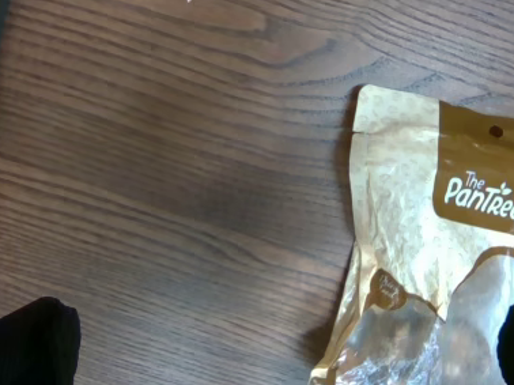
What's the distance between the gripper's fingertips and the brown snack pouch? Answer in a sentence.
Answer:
The brown snack pouch is 0.170 m away.
